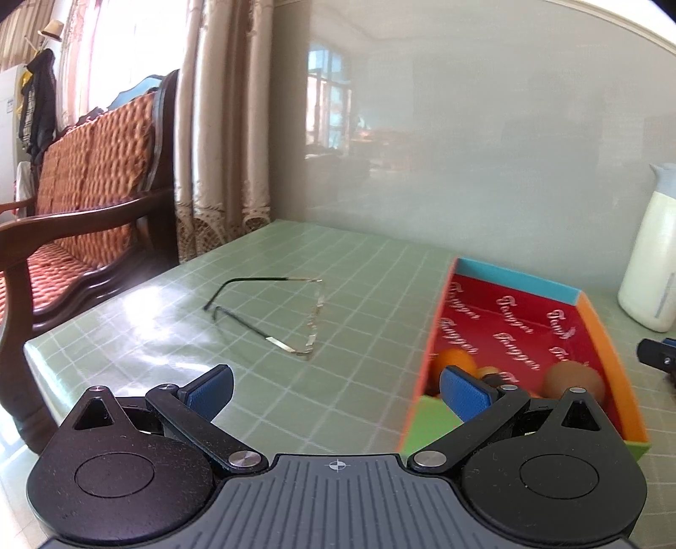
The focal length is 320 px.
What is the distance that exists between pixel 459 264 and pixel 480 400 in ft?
0.881

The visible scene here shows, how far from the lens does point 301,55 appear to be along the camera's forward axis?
1.722ft

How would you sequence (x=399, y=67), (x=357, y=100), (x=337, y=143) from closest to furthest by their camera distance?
(x=399, y=67), (x=357, y=100), (x=337, y=143)

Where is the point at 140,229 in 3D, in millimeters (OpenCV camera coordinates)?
(-473, -153, 641)

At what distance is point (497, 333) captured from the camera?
30.6 cm

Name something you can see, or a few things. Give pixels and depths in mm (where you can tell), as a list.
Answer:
- shallow tray (608, 346)
- brown round fruit (572, 378): 182 mm
- wooden bench (85, 190): 781 mm

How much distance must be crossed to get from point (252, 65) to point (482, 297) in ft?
1.935

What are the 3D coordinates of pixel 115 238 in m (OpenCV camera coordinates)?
(-0.585, -0.143, 0.676)

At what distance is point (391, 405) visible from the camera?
0.220 metres

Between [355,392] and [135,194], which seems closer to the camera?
[355,392]

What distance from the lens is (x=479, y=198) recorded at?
0.502 m

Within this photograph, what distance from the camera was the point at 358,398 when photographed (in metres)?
0.226

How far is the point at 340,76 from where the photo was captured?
515 mm

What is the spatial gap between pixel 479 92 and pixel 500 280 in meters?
0.349

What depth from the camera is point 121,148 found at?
0.647 meters

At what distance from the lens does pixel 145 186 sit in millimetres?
633

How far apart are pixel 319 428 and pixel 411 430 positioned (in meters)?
0.065

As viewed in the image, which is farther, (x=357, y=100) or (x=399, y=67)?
(x=357, y=100)
